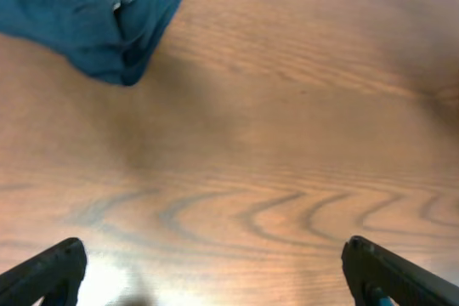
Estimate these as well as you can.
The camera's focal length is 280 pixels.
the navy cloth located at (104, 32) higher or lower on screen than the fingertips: Higher.
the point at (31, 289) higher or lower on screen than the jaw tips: Lower.
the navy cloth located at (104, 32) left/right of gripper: Left.
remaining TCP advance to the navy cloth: 250 mm.
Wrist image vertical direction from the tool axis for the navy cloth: Up.
